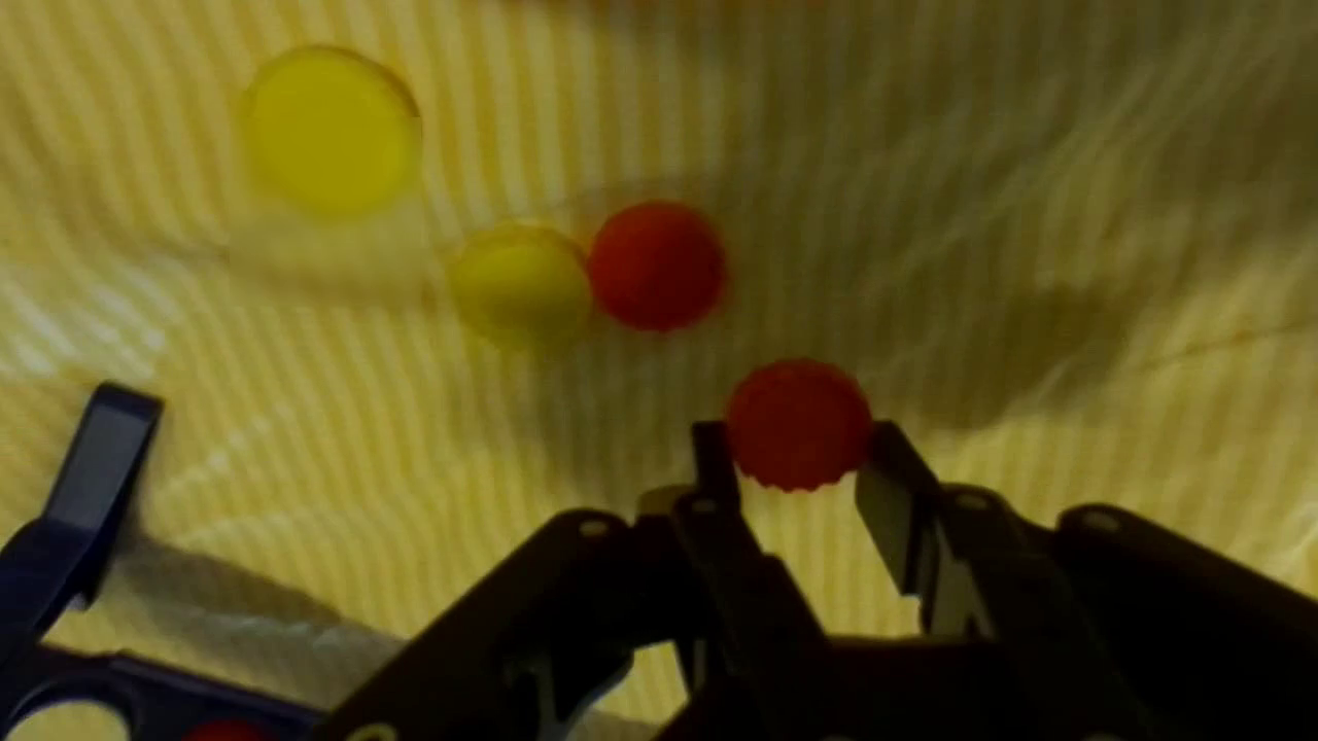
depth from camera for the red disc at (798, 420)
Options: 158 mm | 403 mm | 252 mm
158 mm
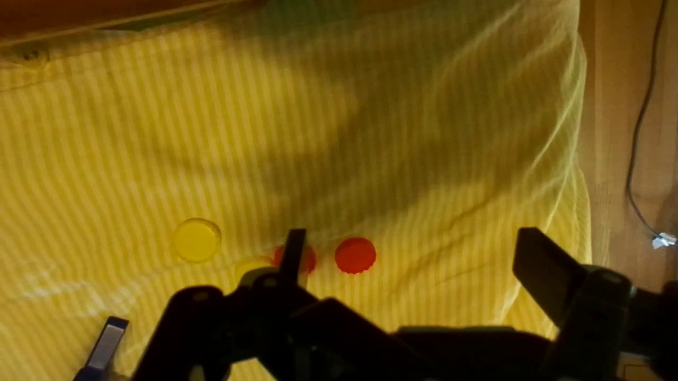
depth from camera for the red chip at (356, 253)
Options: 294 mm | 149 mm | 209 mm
294 mm
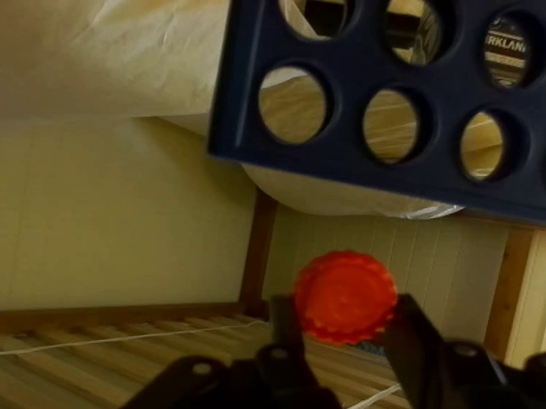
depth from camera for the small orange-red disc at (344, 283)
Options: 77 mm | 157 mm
157 mm
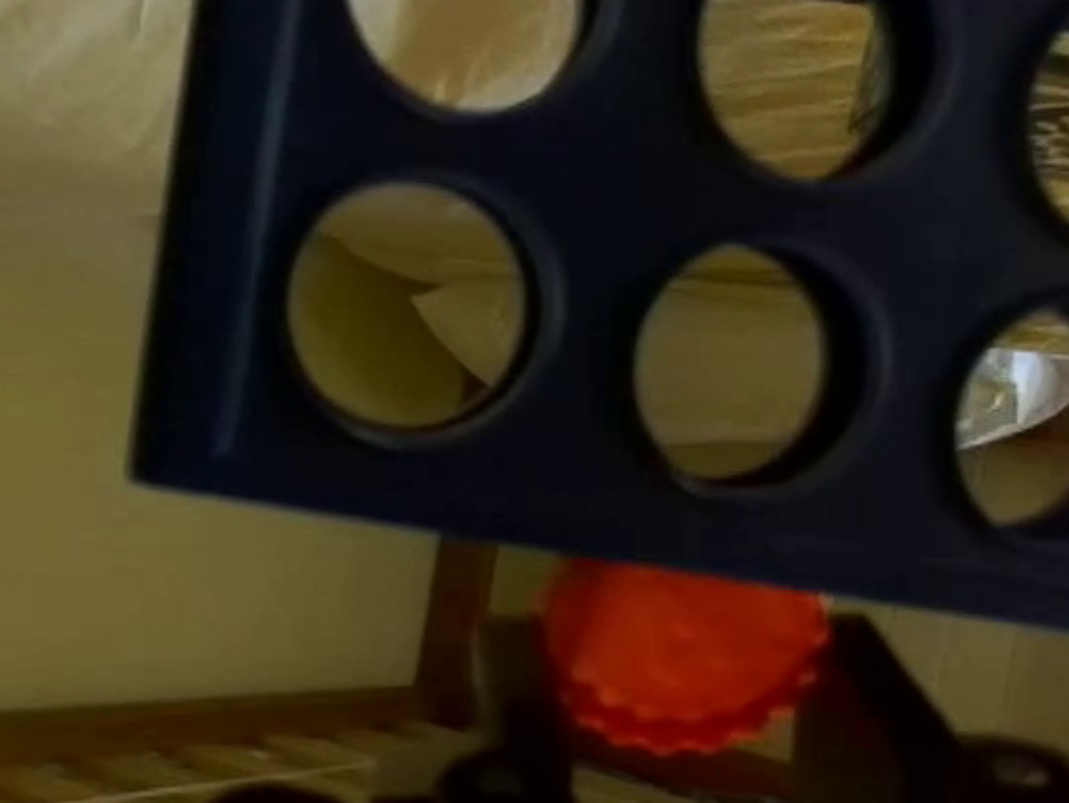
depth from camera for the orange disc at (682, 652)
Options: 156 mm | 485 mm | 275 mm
156 mm
